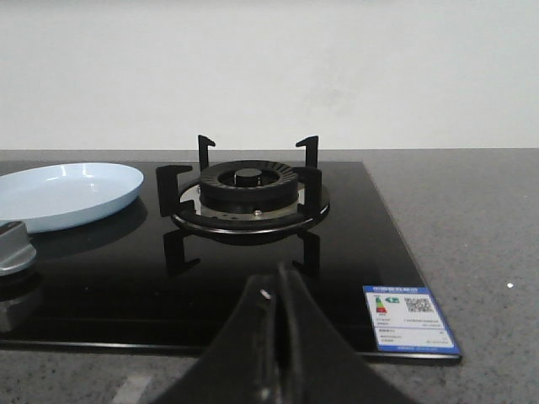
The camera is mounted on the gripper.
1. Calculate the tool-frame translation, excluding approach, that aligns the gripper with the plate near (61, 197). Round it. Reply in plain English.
To center the plate near (61, 197) on the tool axis, the gripper moves 0.25 metres to the left and 0.11 metres down.
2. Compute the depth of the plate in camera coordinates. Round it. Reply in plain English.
The plate sits 0.49 metres from the camera.
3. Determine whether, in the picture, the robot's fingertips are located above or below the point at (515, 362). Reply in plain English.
The robot's fingertips appear above the point at (515, 362) in the picture.
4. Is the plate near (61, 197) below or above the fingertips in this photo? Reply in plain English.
The plate near (61, 197) appears above the fingertips in the photo.
